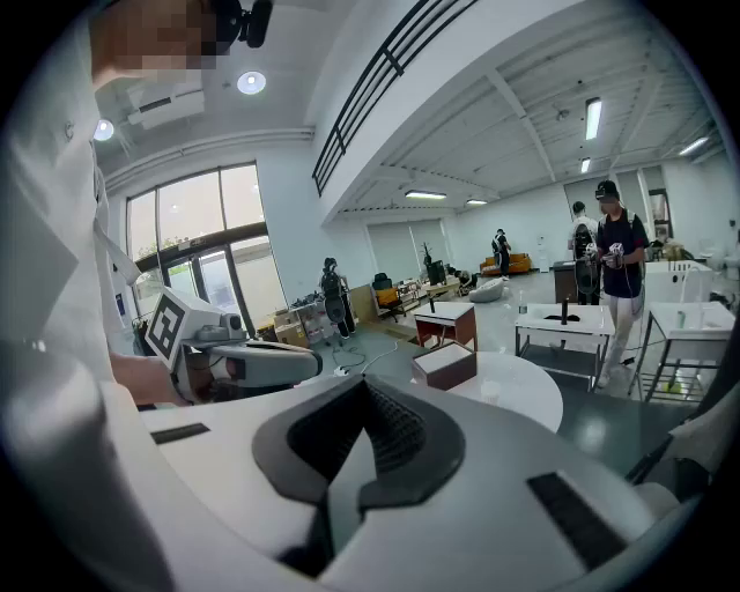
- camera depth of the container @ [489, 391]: 38 cm.
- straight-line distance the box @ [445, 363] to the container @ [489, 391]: 16 cm.
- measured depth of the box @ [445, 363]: 52 cm.
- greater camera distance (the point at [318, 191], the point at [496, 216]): The point at [496, 216].
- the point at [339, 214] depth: 418 cm.
